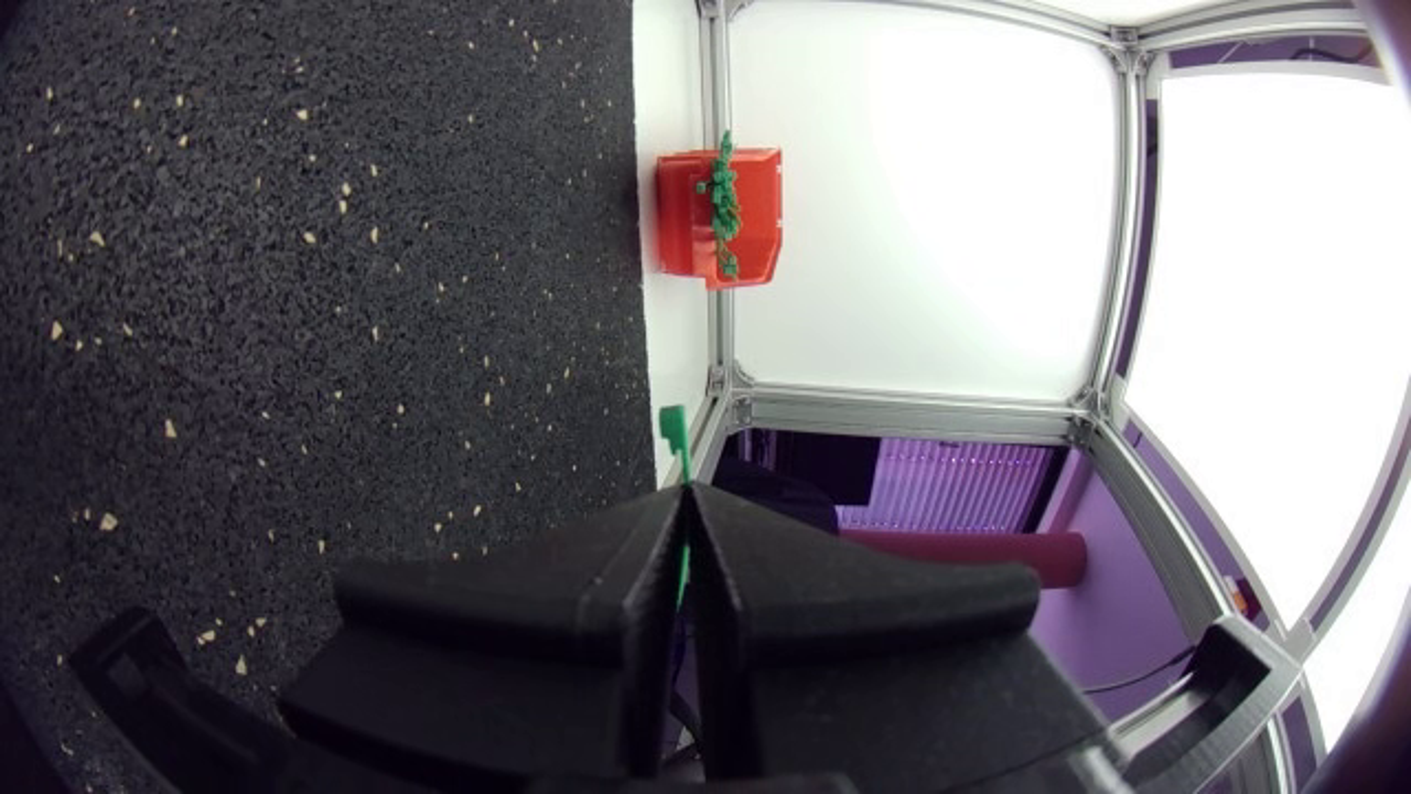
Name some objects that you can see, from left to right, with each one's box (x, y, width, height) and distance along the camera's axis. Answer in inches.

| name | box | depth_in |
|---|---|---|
| red plastic bin | [655, 148, 128, 143] | 20.4 |
| red cylinder | [842, 529, 245, 60] | 76.1 |

